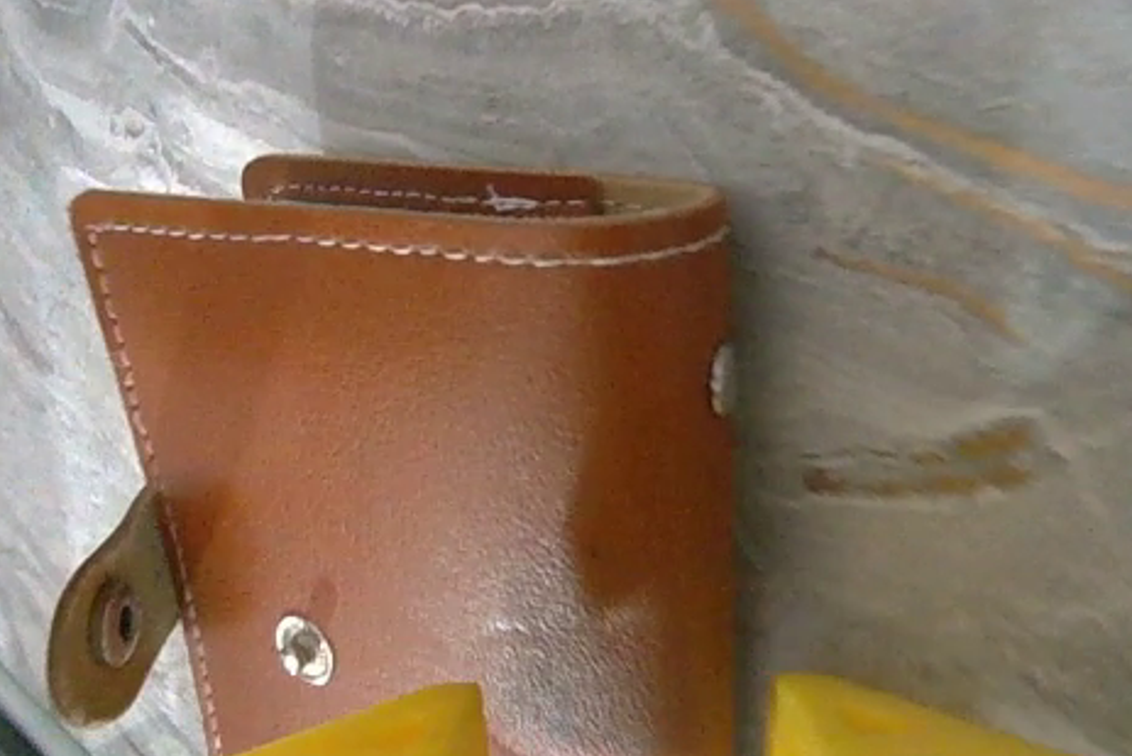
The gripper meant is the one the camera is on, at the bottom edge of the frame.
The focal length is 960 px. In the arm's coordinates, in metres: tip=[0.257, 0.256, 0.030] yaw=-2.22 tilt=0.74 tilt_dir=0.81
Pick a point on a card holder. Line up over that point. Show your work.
Card holder: at (419, 461)
Spot straight below the gripper: (628, 724)
Gap right in the picture ≈ -0.020 m
Gap up in the picture ≈ 0.025 m
Picture right, in the arm's axes = (cos(yaw), sin(yaw)) = (cos(-2.22), sin(-2.22)) = (-0.605, -0.797)
Picture up, in the arm's axes = (-sin(yaw), cos(yaw)) = (0.797, -0.605)
Move = gap right × picture right + gap up × picture up = -0.020 × (-0.605, -0.797) + 0.025 × (0.797, -0.605) = (0.032, 0.001) m
Target = tip + move = (0.257, 0.256) + (0.032, 0.001) = (0.289, 0.257) m
Length of the move = √(0.032² + 0.001²) = 0.032 m
Already lined up (within 0.02 m)? 0.032 ≥ 0.02, so no
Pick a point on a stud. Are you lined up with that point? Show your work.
Stud: at (301, 647)
Spot straight below the gripper: (628, 724)
Gap right in the picture ≈ -0.043 m
Gap up in the picture ≈ -0.006 m (as if seen from straight overhead; perspective puts the point's pixel above the landing spot)
Picture right, in the arm's axes = (cos(yaw), sin(yaw)) = (cos(-2.22), sin(-2.22)) = (-0.605, -0.797)
Picture up, in the arm's axes = (-sin(yaw), cos(yaw)) = (0.797, -0.605)
Move = gap right × picture right + gap up × picture up = -0.043 × (-0.605, -0.797) + (-0.006) × (0.797, -0.605) = (0.021, 0.038) m
Target = tip + move = (0.257, 0.256) + (0.021, 0.038) = (0.278, 0.294) m
Length of the move = √(0.021² + 0.038²) = 0.043 m
Lined up (within 0.02 m)? 0.043 ≥ 0.02, so no
